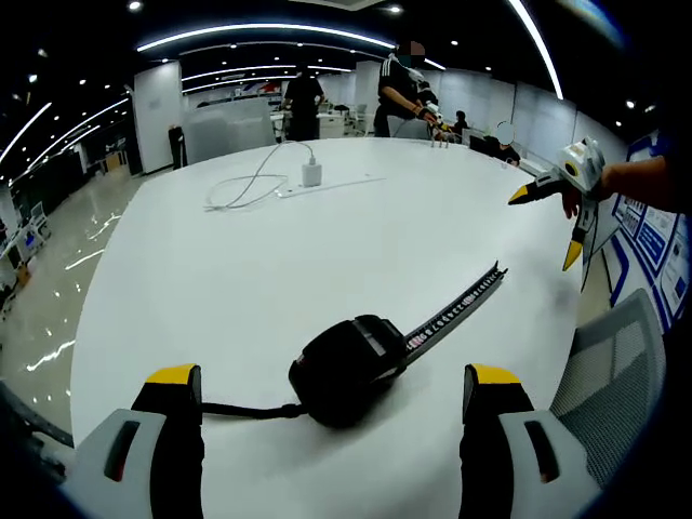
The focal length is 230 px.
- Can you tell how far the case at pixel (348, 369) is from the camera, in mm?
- 118 millimeters
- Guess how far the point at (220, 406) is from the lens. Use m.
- 0.139 meters
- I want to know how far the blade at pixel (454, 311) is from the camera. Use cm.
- 23.9 centimeters
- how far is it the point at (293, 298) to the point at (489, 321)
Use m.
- 0.247 meters
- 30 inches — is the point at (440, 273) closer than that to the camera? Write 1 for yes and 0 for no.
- 1
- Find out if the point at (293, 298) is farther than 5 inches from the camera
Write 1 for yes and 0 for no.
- 1
